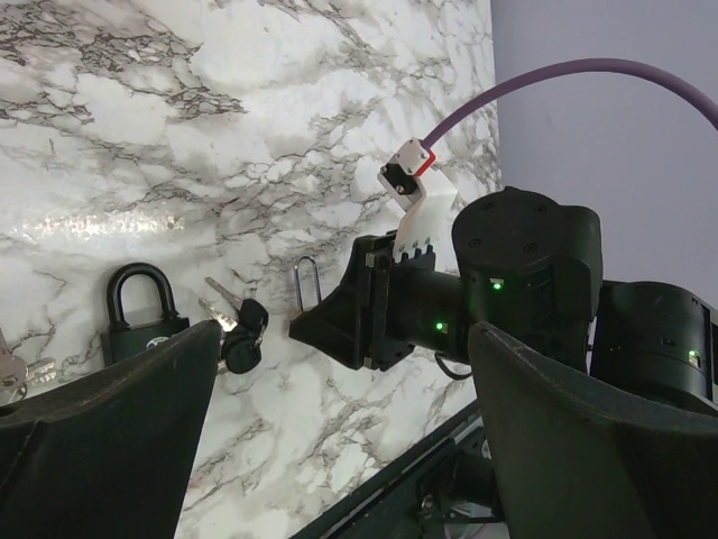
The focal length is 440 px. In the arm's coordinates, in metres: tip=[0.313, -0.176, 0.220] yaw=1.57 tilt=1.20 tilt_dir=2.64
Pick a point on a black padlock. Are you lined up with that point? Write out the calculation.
Black padlock: pixel (123, 341)
Where the gripper would land, going straight down: (108, 321)
Gap right in the image ≈ 0.005 m
Gap up in the image ≈ -0.013 m
Image right, in the arm's axes = (cos(yaw), sin(yaw)) = (cos(1.57), sin(1.57)) = (0.001, 1.000)
Image up, in the arm's axes = (-sin(yaw), cos(yaw)) = (-1.000, 0.001)
Move = gap right × image right + gap up × image up = 0.005 × (0.001, 1.000) + (-0.013) × (-1.000, 0.001) = (0.013, 0.005) m
Goal = tip + move = (0.313, -0.176) + (0.013, 0.005) = (0.326, -0.171) m
Distance to move = √(0.013² + 0.005²) = 0.014 m
Lined up (within 0.02 m)? 0.014 < 0.02, so yes
